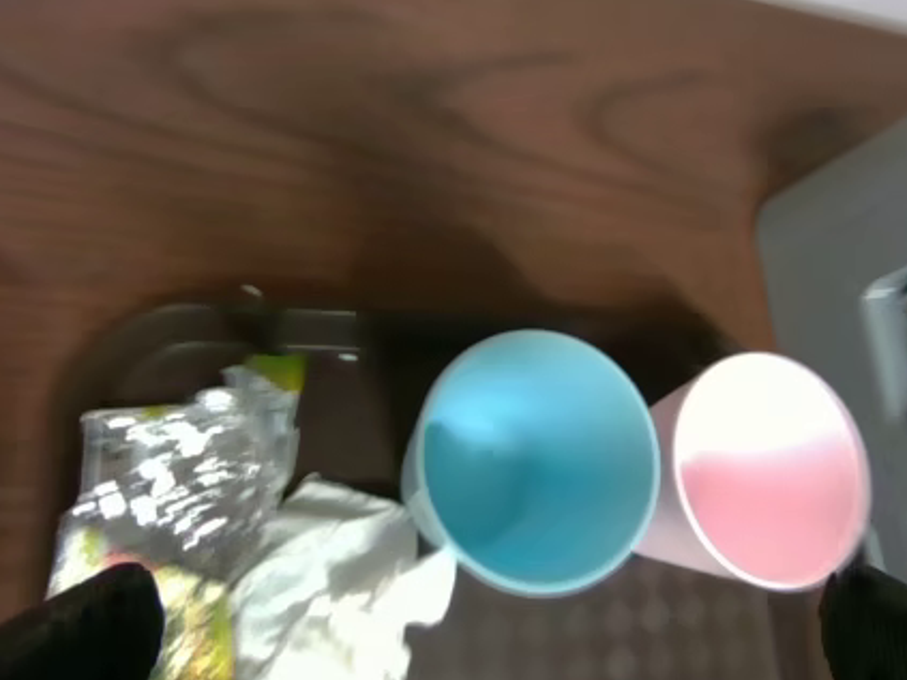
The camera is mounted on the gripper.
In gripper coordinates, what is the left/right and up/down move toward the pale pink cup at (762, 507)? Aligning the claw with the pale pink cup at (762, 507) in the gripper's frame takes 99 millimetres right and 92 millimetres down.
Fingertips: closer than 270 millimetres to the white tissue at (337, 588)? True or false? true
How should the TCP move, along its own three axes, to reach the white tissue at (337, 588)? In the end effector's own frame, reaching the white tissue at (337, 588) takes a move of 55 millimetres left, 105 millimetres down and 110 millimetres forward.
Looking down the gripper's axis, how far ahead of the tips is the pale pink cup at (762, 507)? Measured along the approach axis, the fingertips are short of the pale pink cup at (762, 507) by 138 millimetres.
